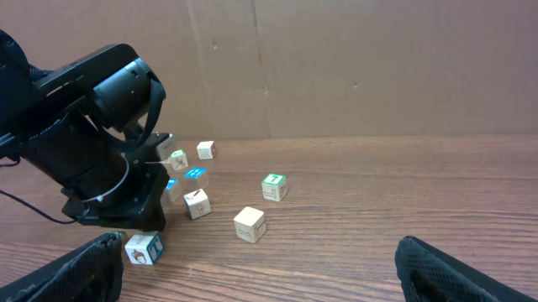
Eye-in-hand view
the pale cube at (x=249, y=221) ahead of fingertips along the approach axis ... 8 in.
the pale cube at (x=249, y=221) lateral displacement from the jaws ... 1 in left.
